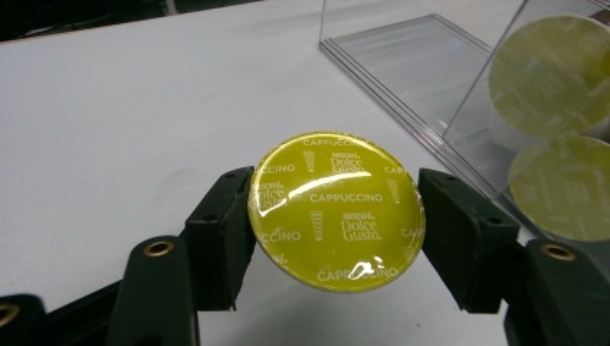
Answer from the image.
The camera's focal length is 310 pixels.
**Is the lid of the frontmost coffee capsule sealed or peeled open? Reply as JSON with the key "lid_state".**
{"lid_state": "sealed"}

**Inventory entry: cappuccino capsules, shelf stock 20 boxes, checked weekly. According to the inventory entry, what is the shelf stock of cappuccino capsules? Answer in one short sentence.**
The shelf stock is 20 boxes.

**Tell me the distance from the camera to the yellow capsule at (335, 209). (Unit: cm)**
I'd say 9.1 centimeters.

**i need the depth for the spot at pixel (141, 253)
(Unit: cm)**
Looks like 6.5 centimeters.

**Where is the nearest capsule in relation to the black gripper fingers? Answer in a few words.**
Between the two fingers

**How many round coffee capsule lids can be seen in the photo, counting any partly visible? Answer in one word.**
Three

